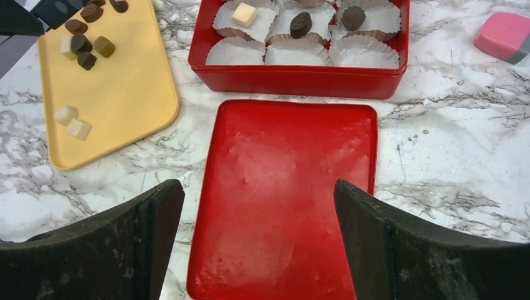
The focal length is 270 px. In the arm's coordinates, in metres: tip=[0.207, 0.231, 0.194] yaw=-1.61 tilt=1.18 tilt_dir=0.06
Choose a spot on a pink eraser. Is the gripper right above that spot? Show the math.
Pink eraser: at (503, 37)
Spot straight below the gripper: (299, 211)
Gap right in the image ≈ 0.234 m
Gap up in the image ≈ 0.179 m
Image right, in the arm's axes = (cos(yaw), sin(yaw)) = (cos(-1.61), sin(-1.61)) = (-0.039, -0.999)
Image up, in the arm's axes = (-sin(yaw), cos(yaw)) = (0.999, -0.039)
Move = gap right * image right + gap up * image up = 0.234 * (-0.039, -0.999) + 0.179 * (0.999, -0.039) = (0.170, -0.241) m
New position = tip + move = (0.207, 0.231) + (0.170, -0.241) = (0.377, -0.010) m
Length of the move = sqrt(0.170^2 + (-0.241)^2) = 0.295 m
Lined up (within 0.02 m)? 0.295 >= 0.02, so no
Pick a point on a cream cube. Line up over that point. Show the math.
Cream cube: at (80, 127)
Spot straight below the gripper: (299, 211)
Gap right in the image ≈ -0.317 m
Gap up in the image ≈ 0.126 m
Image right, in the arm's axes = (cos(yaw), sin(yaw)) = (cos(-1.61), sin(-1.61)) = (-0.039, -0.999)
Image up, in the arm's axes = (-sin(yaw), cos(yaw)) = (0.999, -0.039)
Move = gap right * image right + gap up * image up = -0.317 * (-0.039, -0.999) + 0.126 * (0.999, -0.039) = (0.138, 0.312) m
New position = tip + move = (0.207, 0.231) + (0.138, 0.312) = (0.345, 0.543) m
Length of the move = sqrt(0.138^2 + 0.312^2) = 0.341 m
Already lined up (within 0.02 m)? 0.341 >= 0.02, so no
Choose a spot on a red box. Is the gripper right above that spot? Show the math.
Red box: at (308, 80)
Spot straight below the gripper: (299, 211)
Gap right in the image ≈ 0.021 m
Gap up in the image ≈ 0.142 m
Image right, in the arm's axes = (cos(yaw), sin(yaw)) = (cos(-1.61), sin(-1.61)) = (-0.039, -0.999)
Image up, in the arm's axes = (-sin(yaw), cos(yaw)) = (0.999, -0.039)
Move = gap right * image right + gap up * image up = 0.021 * (-0.039, -0.999) + 0.142 * (0.999, -0.039) = (0.141, -0.027) m
New position = tip + move = (0.207, 0.231) + (0.141, -0.027) = (0.348, 0.204) m
Length of the move = sqrt(0.141^2 + (-0.027)^2) = 0.144 m
Lined up (within 0.02 m)? 0.144 >= 0.02, so no
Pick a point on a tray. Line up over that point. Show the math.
Tray: at (122, 96)
Spot straight below the gripper: (299, 211)
Gap right in the image ≈ -0.264 m
Gap up in the image ≈ 0.177 m
Image right, in the arm's axes = (cos(yaw), sin(yaw)) = (cos(-1.61), sin(-1.61)) = (-0.039, -0.999)
Image up, in the arm's axes = (-sin(yaw), cos(yaw)) = (0.999, -0.039)
Move = gap right * image right + gap up * image up = -0.264 * (-0.039, -0.999) + 0.177 * (0.999, -0.039) = (0.187, 0.257) m
New position = tip + move = (0.207, 0.231) + (0.187, 0.257) = (0.394, 0.488) m
Length of the move = sqrt(0.187^2 + 0.257^2) = 0.318 m
Already lined up (within 0.02 m)? 0.318 >= 0.02, so no
